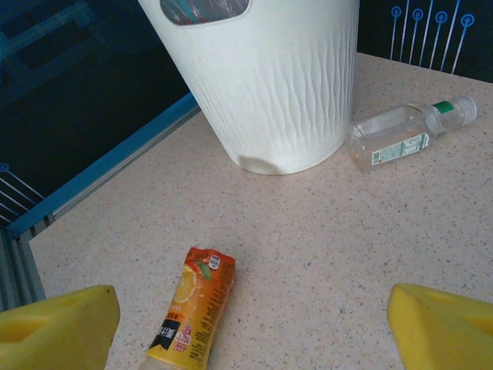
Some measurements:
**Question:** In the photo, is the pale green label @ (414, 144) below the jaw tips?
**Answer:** No.

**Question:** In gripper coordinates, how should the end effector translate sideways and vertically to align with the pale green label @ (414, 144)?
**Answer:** 21.6 cm right, 5.0 cm down.

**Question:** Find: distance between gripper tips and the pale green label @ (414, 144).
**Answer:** Around 38.1 cm.

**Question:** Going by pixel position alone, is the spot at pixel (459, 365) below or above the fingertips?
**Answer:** Below.

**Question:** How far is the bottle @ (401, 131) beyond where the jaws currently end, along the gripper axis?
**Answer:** Around 31.9 cm.

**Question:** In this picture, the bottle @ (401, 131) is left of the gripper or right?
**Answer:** Right.

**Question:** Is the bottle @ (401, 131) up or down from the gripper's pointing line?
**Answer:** Down.

